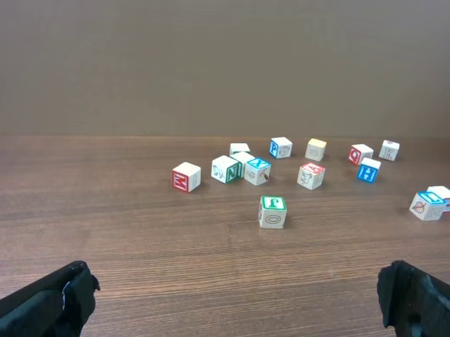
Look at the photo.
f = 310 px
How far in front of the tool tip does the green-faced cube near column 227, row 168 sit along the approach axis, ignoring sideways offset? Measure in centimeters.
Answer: Something like 34.6 cm.
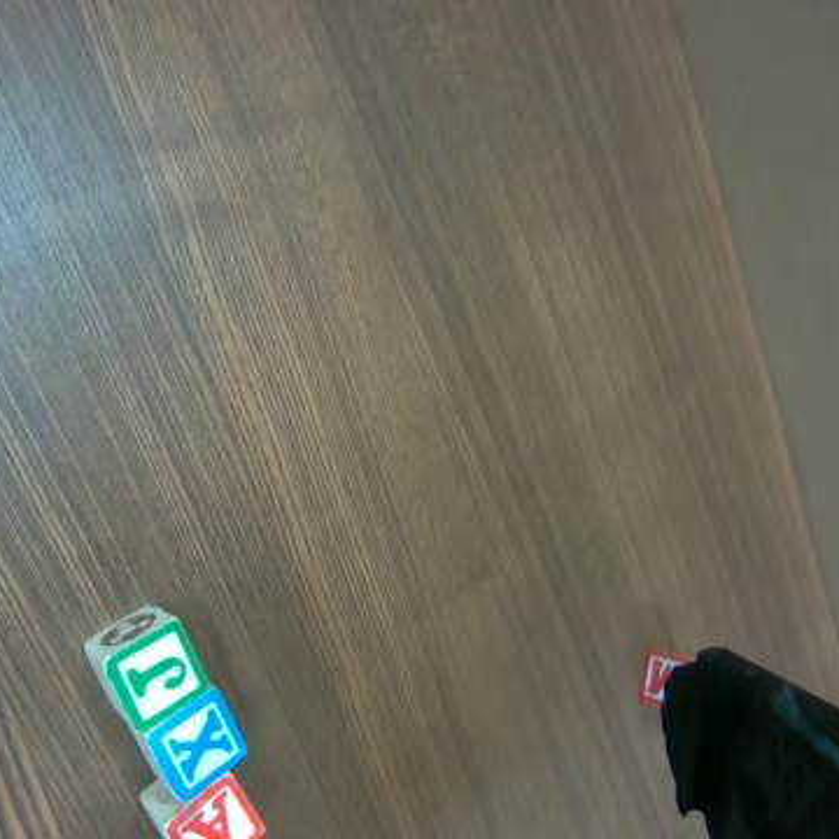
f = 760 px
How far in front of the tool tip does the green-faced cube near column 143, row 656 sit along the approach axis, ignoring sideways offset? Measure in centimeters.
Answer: Something like 12.5 cm.
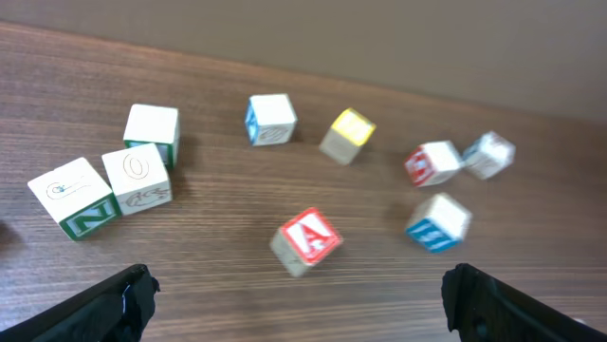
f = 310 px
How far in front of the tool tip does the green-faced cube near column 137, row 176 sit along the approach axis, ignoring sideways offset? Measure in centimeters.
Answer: Something like 9.3 cm.
